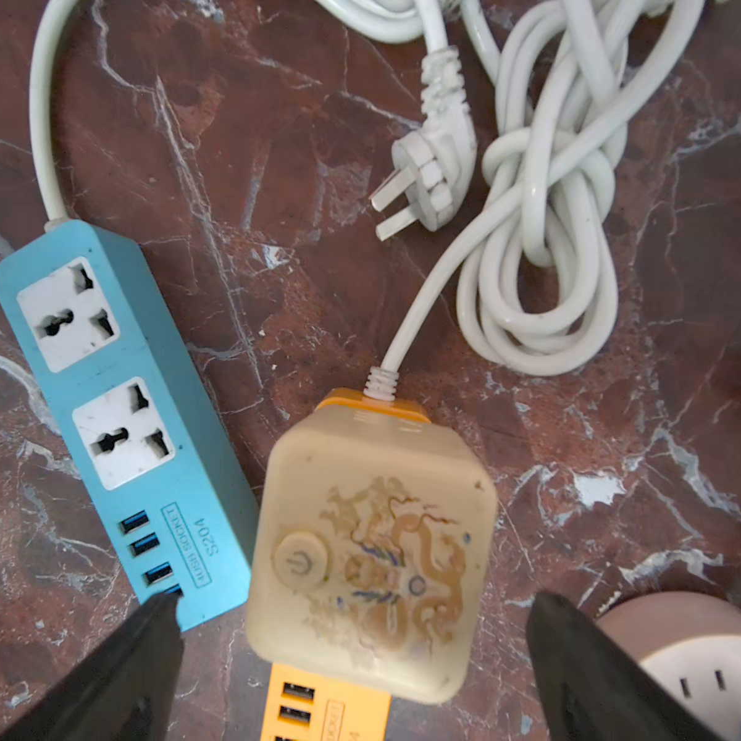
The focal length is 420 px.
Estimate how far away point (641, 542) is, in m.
0.183
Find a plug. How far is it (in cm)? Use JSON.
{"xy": [372, 564], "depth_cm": 9.9}
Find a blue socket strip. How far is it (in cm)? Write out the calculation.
Location: (121, 410)
Edges: (49, 232), (226, 611)
Span in pixels = sqrt((226 - 49)^2 + (611 - 232)^2) = 418 px
True span ≈ 15.8 cm
Distance from the camera = focal length * true span / span in pixels = 420 * 15.8 / 418 = 15.9 cm
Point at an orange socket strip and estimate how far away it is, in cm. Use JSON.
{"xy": [326, 705], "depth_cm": 16.7}
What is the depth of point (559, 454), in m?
0.184
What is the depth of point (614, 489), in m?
0.183
